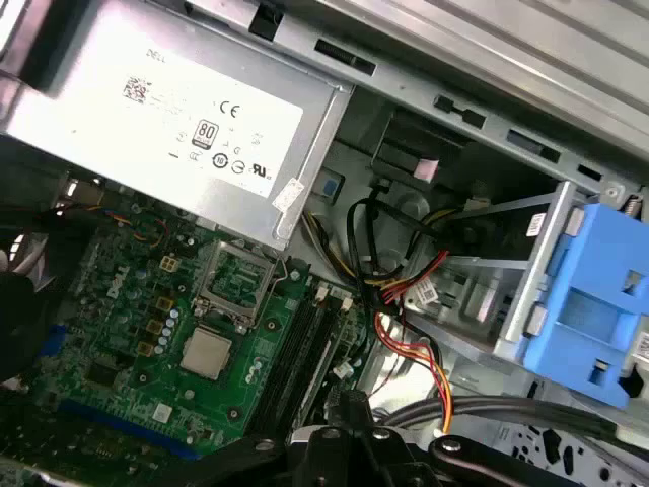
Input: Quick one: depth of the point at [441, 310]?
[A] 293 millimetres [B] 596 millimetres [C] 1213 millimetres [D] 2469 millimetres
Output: [A] 293 millimetres
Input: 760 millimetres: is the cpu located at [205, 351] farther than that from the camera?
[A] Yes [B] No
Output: [B] No
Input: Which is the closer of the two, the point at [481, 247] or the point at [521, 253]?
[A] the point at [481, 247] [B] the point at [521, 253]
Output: [B] the point at [521, 253]
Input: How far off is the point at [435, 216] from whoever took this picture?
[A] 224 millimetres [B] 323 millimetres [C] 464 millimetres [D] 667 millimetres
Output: [B] 323 millimetres
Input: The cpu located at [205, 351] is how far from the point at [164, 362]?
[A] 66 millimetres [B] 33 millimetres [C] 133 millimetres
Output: [B] 33 millimetres
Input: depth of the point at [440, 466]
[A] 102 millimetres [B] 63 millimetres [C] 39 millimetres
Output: [A] 102 millimetres
